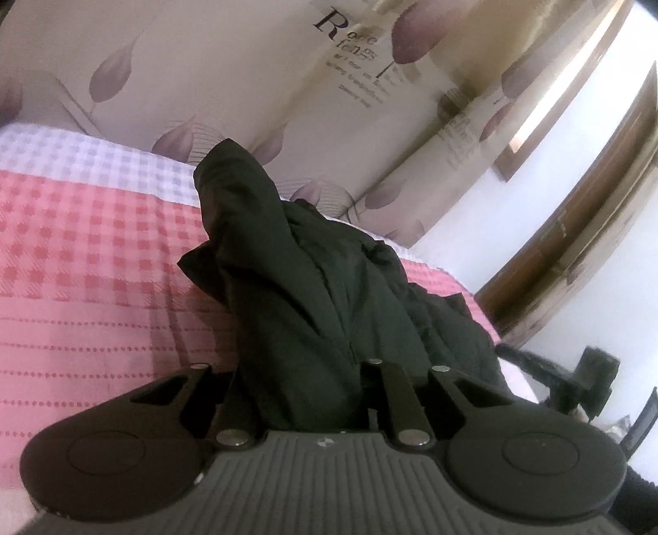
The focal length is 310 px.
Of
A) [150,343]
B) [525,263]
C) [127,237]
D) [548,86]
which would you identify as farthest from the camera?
[525,263]

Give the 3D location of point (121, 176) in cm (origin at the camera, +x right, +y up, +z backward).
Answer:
(-25.0, 11.3, -30.3)

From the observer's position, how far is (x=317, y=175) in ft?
1.660

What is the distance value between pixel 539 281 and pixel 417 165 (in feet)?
4.361

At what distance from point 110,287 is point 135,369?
0.076 m

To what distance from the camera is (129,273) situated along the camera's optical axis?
0.764 ft

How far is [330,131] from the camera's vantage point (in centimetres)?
43.6

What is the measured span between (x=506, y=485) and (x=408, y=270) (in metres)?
0.664

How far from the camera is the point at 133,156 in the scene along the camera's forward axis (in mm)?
340

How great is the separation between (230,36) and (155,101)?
131 mm

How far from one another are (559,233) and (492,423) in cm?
149.7

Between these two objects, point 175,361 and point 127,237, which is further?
point 127,237

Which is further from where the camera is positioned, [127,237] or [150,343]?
[127,237]

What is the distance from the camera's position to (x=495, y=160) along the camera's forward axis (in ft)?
2.174

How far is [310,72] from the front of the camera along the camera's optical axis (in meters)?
0.365

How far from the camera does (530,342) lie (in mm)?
1662

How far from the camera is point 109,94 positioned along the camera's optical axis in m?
0.284

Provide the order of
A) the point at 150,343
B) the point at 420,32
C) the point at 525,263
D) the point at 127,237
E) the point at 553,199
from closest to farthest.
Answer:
the point at 150,343 → the point at 127,237 → the point at 420,32 → the point at 553,199 → the point at 525,263

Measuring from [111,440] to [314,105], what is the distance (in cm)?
42.4

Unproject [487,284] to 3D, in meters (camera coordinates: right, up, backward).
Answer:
(0.683, -0.069, -1.209)

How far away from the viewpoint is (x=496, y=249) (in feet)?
3.333

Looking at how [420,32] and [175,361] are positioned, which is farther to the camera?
[420,32]

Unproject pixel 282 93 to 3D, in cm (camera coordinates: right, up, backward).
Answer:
(-6.3, 24.2, -38.0)
